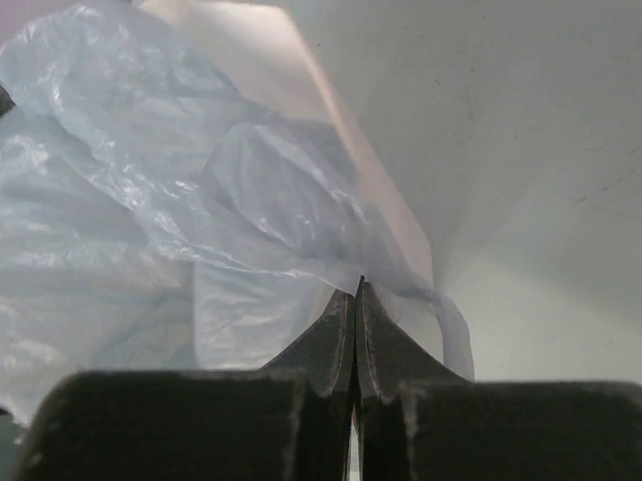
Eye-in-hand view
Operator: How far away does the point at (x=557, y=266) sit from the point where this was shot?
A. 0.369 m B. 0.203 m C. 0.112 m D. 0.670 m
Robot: A.
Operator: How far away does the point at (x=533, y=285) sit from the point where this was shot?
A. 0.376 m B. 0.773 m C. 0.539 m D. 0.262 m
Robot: A.
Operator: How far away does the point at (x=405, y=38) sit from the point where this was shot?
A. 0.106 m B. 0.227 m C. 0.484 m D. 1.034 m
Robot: C.
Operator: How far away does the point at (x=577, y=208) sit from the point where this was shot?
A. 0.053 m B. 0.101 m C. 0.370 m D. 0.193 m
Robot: C.
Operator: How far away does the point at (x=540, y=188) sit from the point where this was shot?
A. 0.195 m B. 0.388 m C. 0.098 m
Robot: B.
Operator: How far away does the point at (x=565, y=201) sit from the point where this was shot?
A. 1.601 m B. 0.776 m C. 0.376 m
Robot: C.
